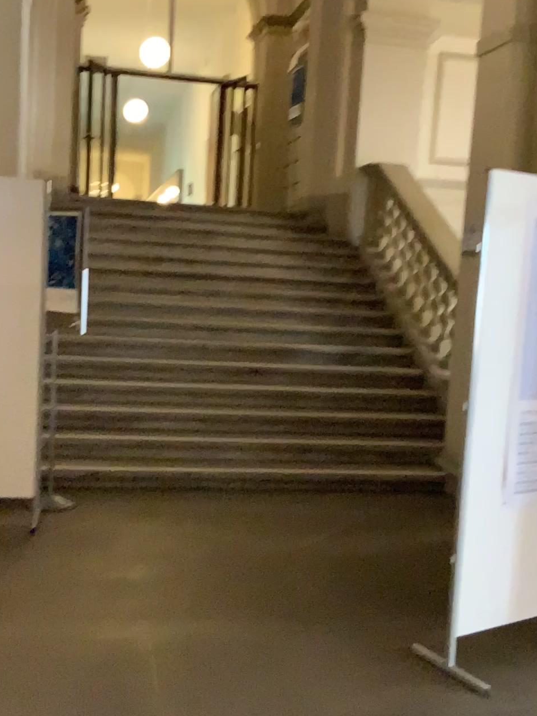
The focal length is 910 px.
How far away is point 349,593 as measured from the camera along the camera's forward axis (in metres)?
4.30

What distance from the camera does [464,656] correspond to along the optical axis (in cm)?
363

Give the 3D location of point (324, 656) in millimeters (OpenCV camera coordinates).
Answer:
(219, 1177, 3563)

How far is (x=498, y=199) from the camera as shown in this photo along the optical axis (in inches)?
141

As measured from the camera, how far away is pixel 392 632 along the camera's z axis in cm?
386

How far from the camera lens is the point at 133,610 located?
3.93 metres

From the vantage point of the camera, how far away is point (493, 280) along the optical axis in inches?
137

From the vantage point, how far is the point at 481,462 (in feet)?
11.5

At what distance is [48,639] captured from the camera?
3570mm

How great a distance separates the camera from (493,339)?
348 cm
